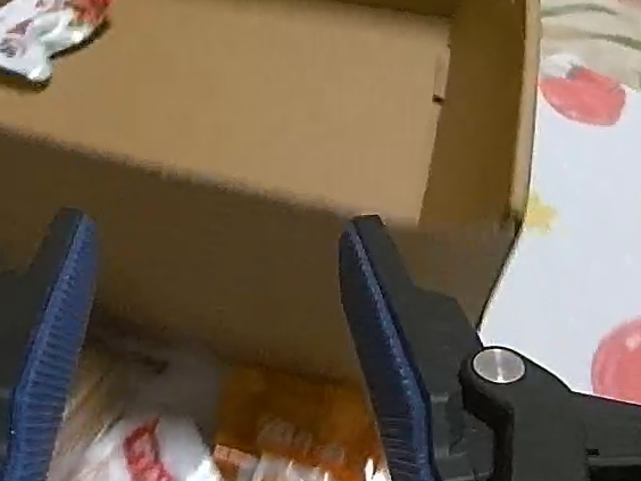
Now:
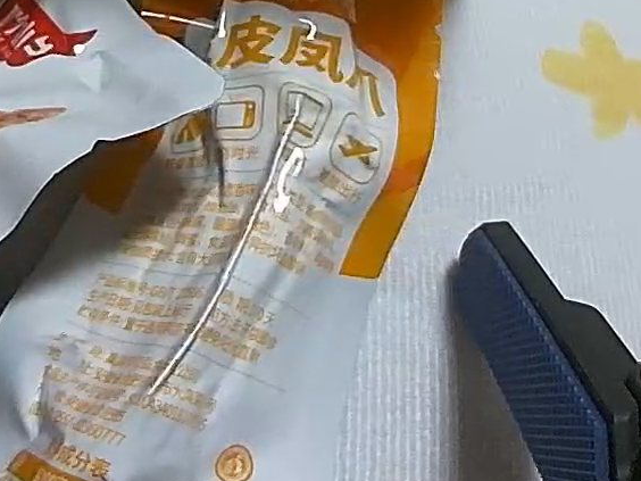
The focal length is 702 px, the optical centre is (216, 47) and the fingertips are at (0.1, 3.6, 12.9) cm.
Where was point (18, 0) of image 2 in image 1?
[147, 440]
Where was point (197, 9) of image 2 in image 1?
[248, 450]
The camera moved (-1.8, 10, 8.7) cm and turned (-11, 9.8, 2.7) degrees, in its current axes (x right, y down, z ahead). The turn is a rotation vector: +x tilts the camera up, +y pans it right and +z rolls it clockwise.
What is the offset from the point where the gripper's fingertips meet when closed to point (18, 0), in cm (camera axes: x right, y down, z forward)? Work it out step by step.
Match in image 1: (147, 440)
Lens distortion: too large to triangulate
Depth ~ 13.6 cm
Right of the camera = (x - centre x) * depth / focal length = (18 - 216) * 13.6 / 702 = -3.8 cm
Down from the camera = (y - centre y) * depth / focal length = (0 - 47) * 13.6 / 702 = -0.9 cm
Offset = (right, down, depth) - fingertips = (-3.8, -0.9, 13.6) - (0.1, 3.6, 12.9) = (-3.9, -4.5, 0.7) cm
Between the fingers? no
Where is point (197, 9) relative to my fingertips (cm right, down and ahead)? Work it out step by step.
Match in image 1: (248, 450)
Lens distortion: too large to triangulate
Depth ~ 13.5 cm
Right of the camera = (x - centre x) * depth / focal length = (197 - 216) * 13.5 / 702 = -0.4 cm
Down from the camera = (y - centre y) * depth / focal length = (9 - 47) * 13.5 / 702 = -0.7 cm
Offset = (right, down, depth) - fingertips = (-0.4, -0.7, 13.5) - (0.1, 3.6, 12.9) = (-0.5, -4.3, 0.6) cm
Between the fingers? no
